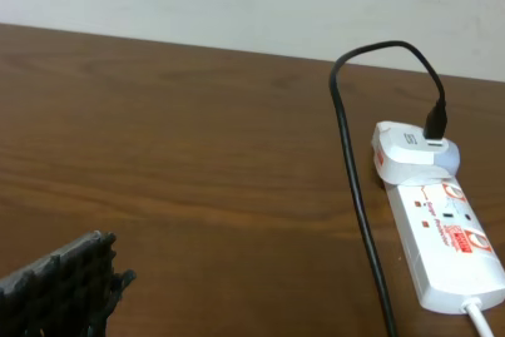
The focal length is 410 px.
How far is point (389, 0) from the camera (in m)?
0.57
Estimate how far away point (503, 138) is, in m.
0.49
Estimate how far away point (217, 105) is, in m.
0.47
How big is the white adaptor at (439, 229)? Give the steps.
Actual size ≈ 16.5 cm
Endpoints: (397, 123), (475, 319)
Apparent size = √((475 − 397)² + (319 − 123)²) = 211 px
